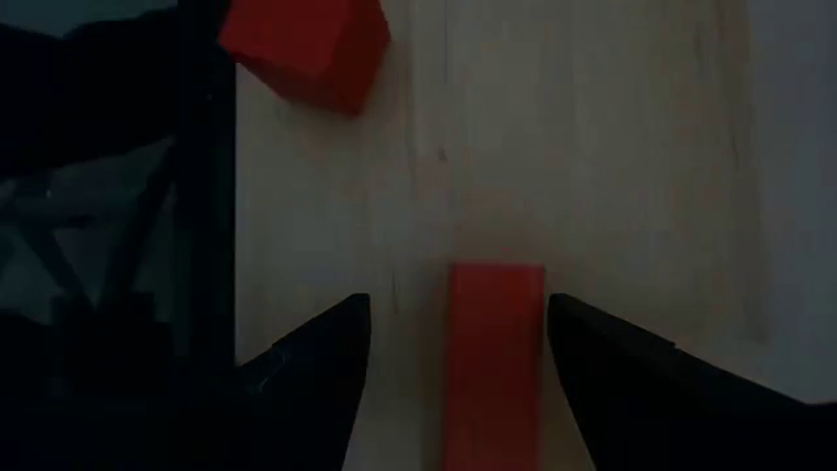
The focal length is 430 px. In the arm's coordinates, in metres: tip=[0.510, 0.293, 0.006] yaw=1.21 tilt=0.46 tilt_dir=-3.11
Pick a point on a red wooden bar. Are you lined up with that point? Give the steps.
Red wooden bar: at (497, 353)
Going straight down, the gripper lands at: (462, 309)
Error right in the image ≈ 0.009 m
Error up in the image ≈ -0.008 m
Image right, in the arm's axes = (cos(yaw), sin(yaw)) = (cos(1.21), sin(1.21)) = (0.353, 0.936)
Image up, in the arm's axes = (-sin(yaw), cos(yaw)) = (-0.936, 0.353)
Move = error right × image right + error up × image up = 0.009 × (0.353, 0.936) + (-0.008) × (-0.936, 0.353) = (0.011, 0.006) m
Target = tip + move = (0.510, 0.293) + (0.011, 0.006) = (0.521, 0.299) m
Length of the move = √(0.011² + 0.006²) = 0.013 m
Lined up (within 0.02 m)? 0.013 < 0.02, so yes
